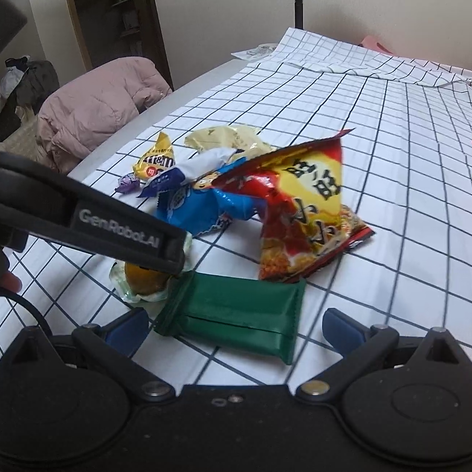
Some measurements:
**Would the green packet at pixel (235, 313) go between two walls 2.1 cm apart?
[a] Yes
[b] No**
[b] No

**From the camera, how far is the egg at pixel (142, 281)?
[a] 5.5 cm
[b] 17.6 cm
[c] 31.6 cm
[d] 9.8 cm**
[b] 17.6 cm

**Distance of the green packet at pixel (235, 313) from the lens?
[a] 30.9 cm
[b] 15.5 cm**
[b] 15.5 cm

